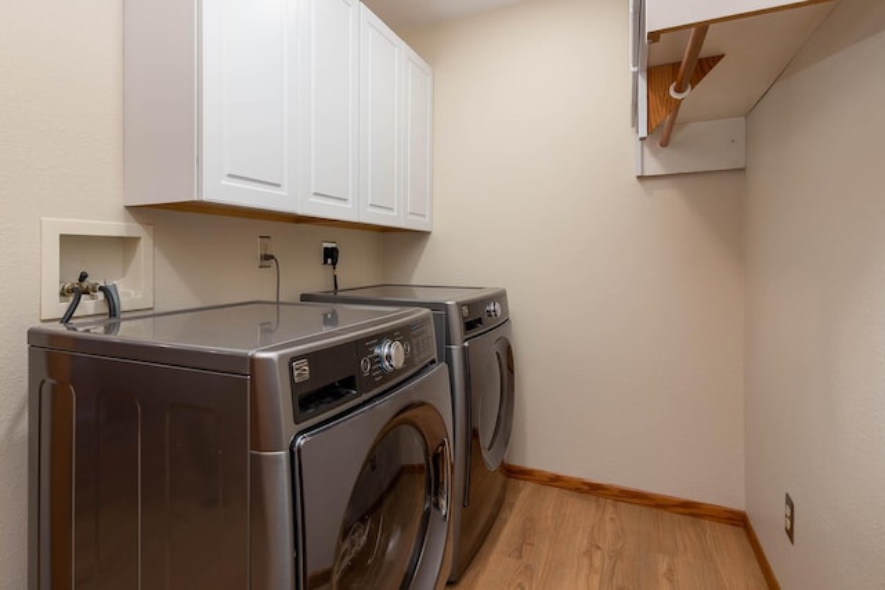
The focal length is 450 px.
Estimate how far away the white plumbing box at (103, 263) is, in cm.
120.0
